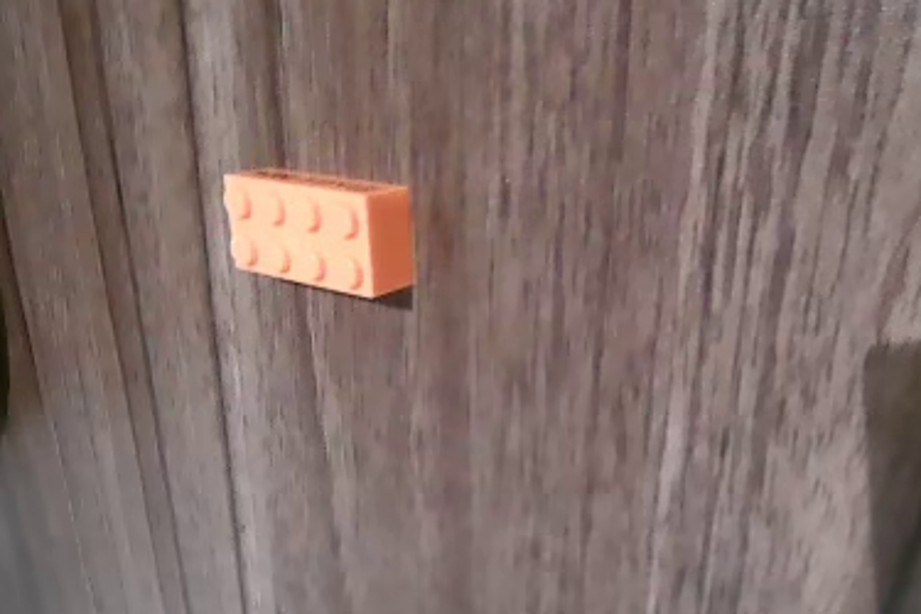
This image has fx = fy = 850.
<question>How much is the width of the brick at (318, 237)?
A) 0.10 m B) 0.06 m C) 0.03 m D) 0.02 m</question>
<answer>D</answer>
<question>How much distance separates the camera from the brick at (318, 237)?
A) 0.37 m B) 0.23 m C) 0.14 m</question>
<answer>C</answer>
